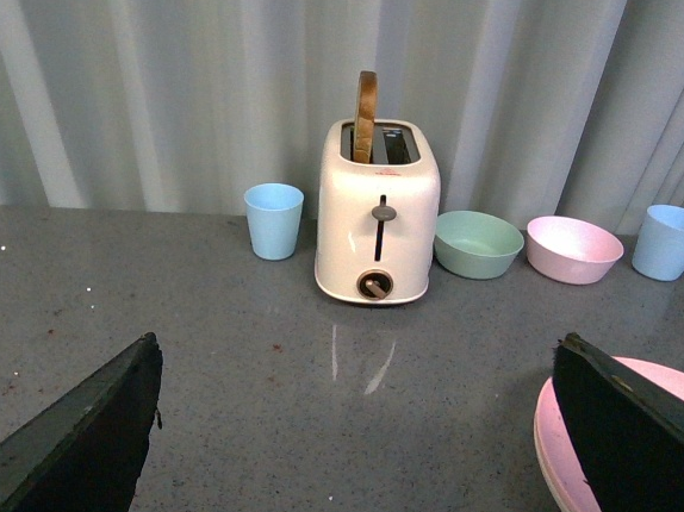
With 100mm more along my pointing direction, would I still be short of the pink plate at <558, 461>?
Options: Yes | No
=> Yes
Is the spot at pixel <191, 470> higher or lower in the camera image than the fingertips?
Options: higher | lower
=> lower
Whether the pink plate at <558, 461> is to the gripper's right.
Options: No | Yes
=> Yes
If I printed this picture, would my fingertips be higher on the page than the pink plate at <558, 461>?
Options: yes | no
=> yes
